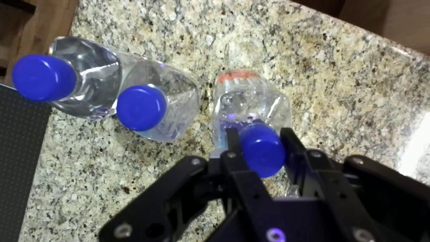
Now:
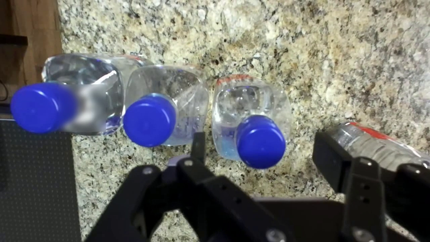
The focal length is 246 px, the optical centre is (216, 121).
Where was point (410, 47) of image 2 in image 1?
[380, 122]
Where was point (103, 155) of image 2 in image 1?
[76, 140]
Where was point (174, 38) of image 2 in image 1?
[178, 53]
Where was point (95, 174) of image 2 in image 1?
[61, 157]
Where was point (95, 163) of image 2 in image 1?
[64, 146]
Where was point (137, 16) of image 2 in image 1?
[151, 23]
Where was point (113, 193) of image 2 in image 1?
[73, 180]
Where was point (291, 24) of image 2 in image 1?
[284, 72]
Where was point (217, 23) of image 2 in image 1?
[220, 51]
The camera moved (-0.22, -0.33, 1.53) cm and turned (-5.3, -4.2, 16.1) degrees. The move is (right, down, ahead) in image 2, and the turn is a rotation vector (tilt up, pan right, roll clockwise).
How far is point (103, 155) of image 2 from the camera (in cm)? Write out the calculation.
Match in image 1: (76, 140)
Lens distortion: small
Without the rotation = (76, 140) rotated by (5.3, 4.2, -16.1) degrees = (107, 151)
Shift in x = 107 - 103 = 4 px, too small to triangulate
Estimated depth ~ 34.6 cm
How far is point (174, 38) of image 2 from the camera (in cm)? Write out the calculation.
Match in image 1: (178, 53)
Lens distortion: small
Without the rotation = (178, 53) rotated by (5.3, 4.2, -16.1) degrees = (174, 40)
Shift in y = 40 - 38 = 2 px, too small to triangulate
Estimated depth ~ 30.6 cm
